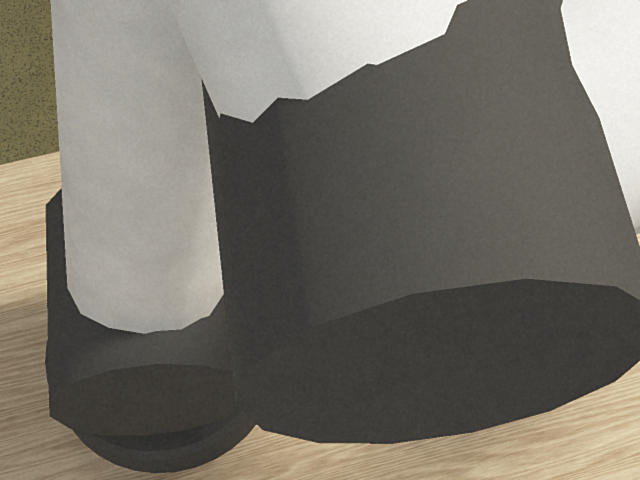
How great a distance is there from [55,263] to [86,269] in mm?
82

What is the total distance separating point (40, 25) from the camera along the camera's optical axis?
1.890 metres

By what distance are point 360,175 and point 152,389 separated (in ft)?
1.084

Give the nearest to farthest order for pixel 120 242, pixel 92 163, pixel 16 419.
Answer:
pixel 92 163 → pixel 120 242 → pixel 16 419

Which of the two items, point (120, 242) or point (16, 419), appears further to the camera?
point (16, 419)

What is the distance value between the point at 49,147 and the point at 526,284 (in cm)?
163.4

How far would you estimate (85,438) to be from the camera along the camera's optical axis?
0.607m

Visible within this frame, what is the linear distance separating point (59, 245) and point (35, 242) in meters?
0.155

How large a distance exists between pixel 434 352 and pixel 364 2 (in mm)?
82

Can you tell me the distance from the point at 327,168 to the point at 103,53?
132 millimetres

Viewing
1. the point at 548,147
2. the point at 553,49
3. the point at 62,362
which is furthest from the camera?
the point at 62,362

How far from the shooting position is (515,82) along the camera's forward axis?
24.5 centimetres

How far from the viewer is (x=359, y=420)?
11.15 inches

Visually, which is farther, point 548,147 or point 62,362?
point 62,362

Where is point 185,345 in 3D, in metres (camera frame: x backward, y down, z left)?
(-0.518, 0.051, 0.066)

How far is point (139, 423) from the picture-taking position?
0.578 meters

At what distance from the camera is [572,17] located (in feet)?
0.919

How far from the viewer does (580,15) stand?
0.281 m

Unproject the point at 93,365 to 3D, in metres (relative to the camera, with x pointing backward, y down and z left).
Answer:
(-0.512, 0.060, 0.109)

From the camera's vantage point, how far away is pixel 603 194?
0.805ft

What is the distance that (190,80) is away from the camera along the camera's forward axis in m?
0.346

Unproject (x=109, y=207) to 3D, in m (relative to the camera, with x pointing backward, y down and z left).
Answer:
(-0.419, -0.013, 0.083)
